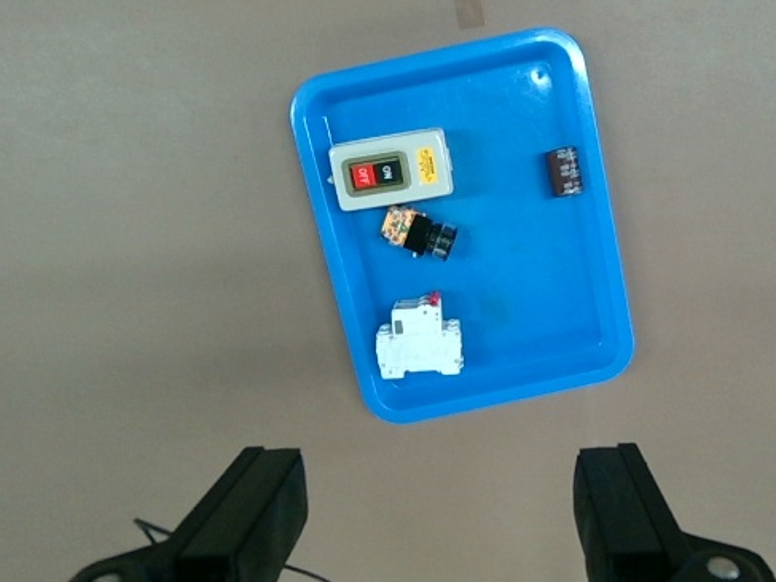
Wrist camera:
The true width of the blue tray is 26.2 cm.
